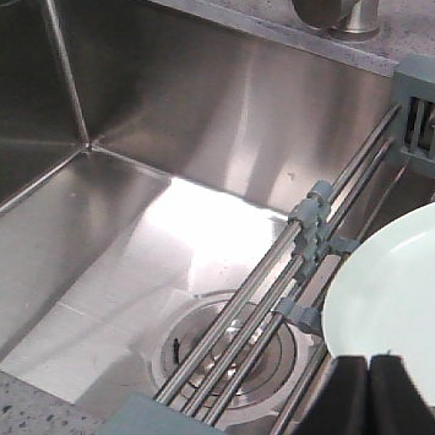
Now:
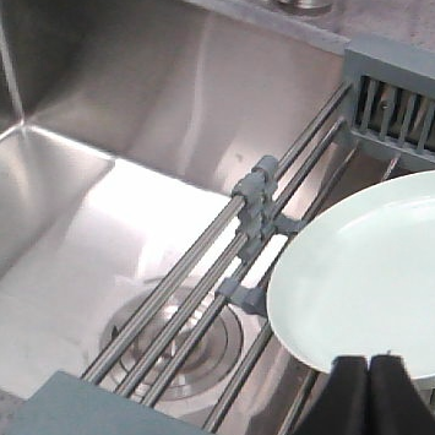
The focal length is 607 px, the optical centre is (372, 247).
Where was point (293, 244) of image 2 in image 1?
[346, 264]
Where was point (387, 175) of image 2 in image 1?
out of view
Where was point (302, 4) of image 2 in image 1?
[350, 29]
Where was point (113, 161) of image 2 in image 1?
[170, 179]
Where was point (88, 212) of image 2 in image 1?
[147, 229]
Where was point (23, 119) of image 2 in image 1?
[88, 142]
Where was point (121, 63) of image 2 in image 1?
[179, 87]
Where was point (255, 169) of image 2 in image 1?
[310, 195]
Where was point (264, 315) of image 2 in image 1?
[319, 334]
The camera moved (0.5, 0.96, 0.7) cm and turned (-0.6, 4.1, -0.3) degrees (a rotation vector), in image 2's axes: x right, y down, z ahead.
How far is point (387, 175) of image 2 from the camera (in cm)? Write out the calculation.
In image 1: out of view, so can't triangulate
Depth ≈ 48.8 cm
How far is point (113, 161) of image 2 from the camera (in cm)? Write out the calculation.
In image 1: (170, 179)
Lens distortion: small
Without the rotation = (170, 179) rotated by (0.6, -4.1, 0.3) degrees = (121, 169)
Parallax in x = 121 − 113 = 8 px, too small to triangulate
Depth ≈ 64.9 cm
